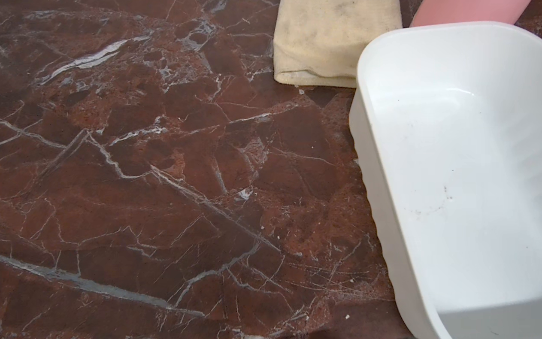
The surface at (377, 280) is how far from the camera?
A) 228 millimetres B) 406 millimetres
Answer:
A)
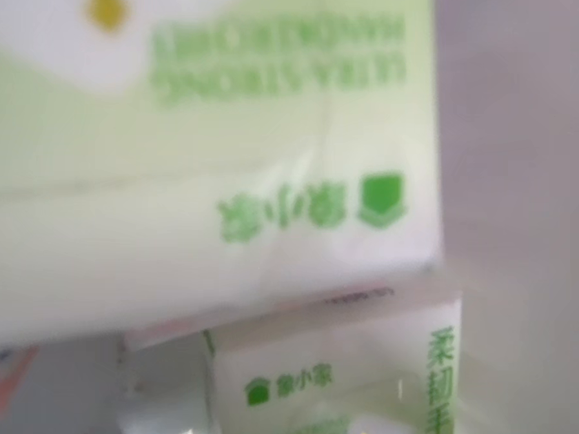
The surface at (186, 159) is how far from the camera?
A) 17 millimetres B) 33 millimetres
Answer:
B)
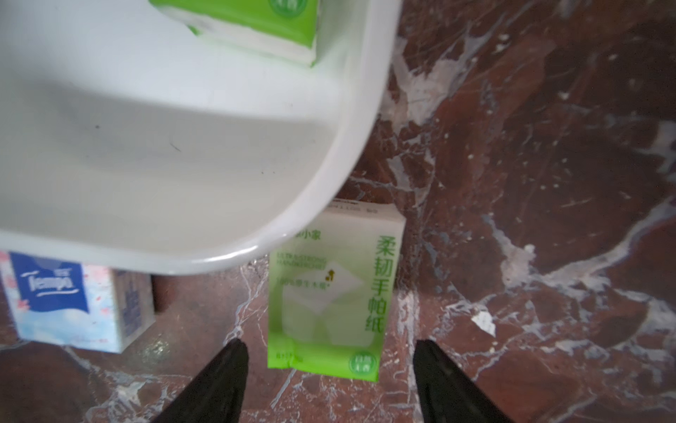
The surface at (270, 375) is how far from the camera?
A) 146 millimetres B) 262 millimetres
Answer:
A)
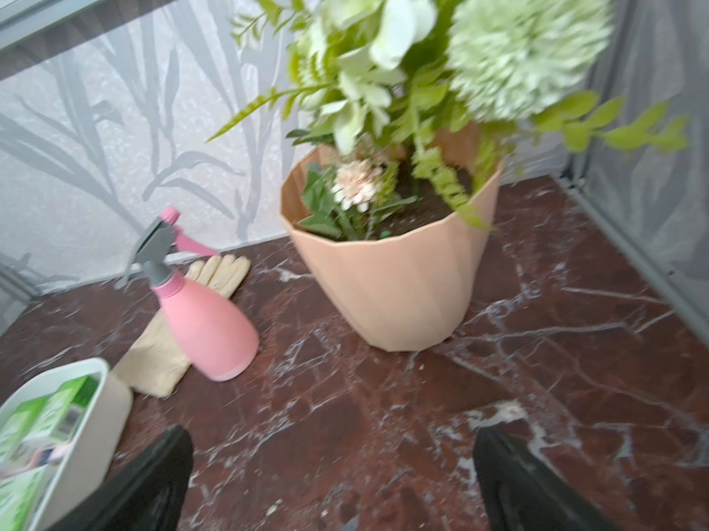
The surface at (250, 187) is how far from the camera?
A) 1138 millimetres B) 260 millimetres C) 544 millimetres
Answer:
C)
